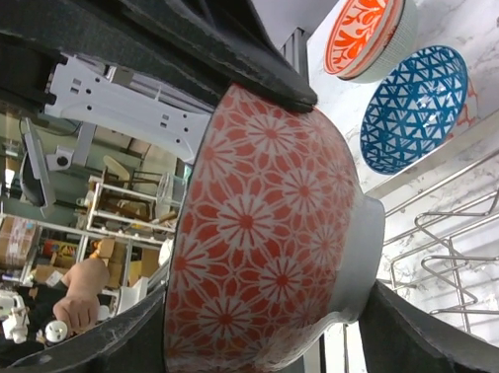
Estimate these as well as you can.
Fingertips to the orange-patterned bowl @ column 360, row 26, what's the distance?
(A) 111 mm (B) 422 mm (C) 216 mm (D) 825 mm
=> (B)
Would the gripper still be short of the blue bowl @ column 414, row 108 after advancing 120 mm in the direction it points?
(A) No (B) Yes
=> (B)
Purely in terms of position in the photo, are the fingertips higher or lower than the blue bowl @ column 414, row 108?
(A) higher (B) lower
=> (B)
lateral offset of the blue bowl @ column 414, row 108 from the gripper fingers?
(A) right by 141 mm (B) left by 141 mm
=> (A)
